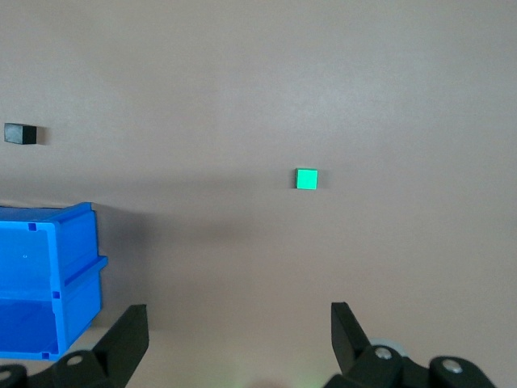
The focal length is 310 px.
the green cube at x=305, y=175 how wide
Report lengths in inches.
Close to 1.5 in.

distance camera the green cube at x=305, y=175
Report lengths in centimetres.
57.7 cm, roughly.

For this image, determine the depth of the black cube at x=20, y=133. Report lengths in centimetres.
It's roughly 58.7 cm from the lens.

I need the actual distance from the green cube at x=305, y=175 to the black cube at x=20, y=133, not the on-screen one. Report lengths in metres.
Around 0.544 m.

